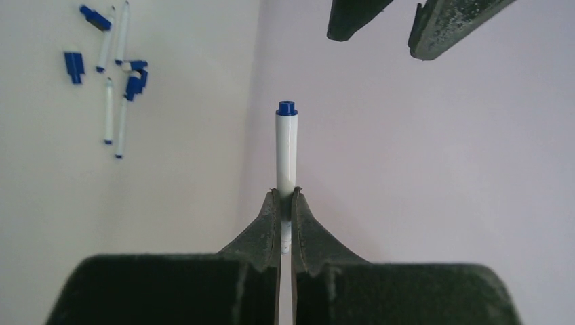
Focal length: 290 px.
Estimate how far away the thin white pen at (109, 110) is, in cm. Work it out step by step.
True span ≈ 8.5 cm
Endpoints: (108, 144), (110, 78)
Span in pixels = √((110 − 108)² + (144 − 78)²) = 66 px
Distance from the camera = focal length × true span ÷ span in pixels = 290 × 8.5 ÷ 66 = 37.3 cm
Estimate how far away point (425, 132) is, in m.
0.71
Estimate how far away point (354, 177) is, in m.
0.74
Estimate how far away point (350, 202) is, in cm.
73.6
